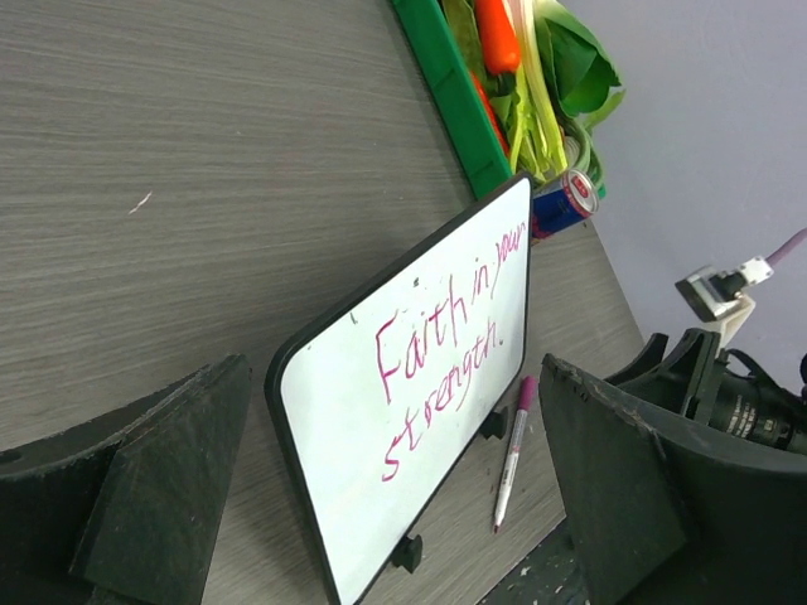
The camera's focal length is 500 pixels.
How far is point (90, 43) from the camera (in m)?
0.359
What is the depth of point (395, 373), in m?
0.296
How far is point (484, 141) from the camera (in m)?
0.577
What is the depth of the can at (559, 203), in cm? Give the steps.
Physical span: about 4.7 cm
Edge pixels: (549, 183), (570, 225)
Apparent span = sqrt((570 - 549)^2 + (225 - 183)^2) = 47 px
Depth = focal length * physical span / apparent span = 500 * 4.7 / 47 = 50.0 cm
